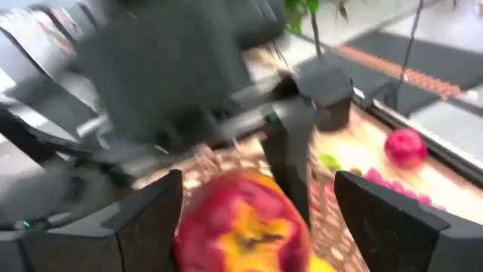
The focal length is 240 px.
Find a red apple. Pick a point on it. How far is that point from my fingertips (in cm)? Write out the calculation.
Where the fingertips would meet: at (262, 179), depth ≈ 10.9 cm
Red apple: at (405, 147), depth ≈ 41.1 cm
Forward = object depth − fingertip depth = 41.1 − 10.9 = 30.2 cm
Right of the fingertips ≈ 27.3 cm
Down from the fingertips ≈ -0.2 cm
Straight-line distance = √(forward² + right² + down²) = √(30.2² + 27.3² + (-0.2)²) = 40.7 cm
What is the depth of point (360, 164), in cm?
47.3
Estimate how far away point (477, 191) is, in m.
0.361
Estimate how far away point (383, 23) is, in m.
2.850
